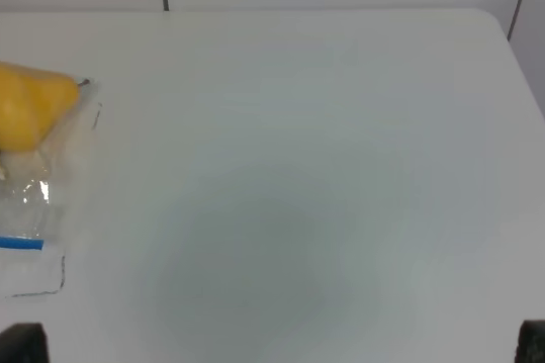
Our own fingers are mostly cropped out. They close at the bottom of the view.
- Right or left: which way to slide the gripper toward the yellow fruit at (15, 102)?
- left
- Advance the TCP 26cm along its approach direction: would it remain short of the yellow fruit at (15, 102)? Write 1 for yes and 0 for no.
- 1
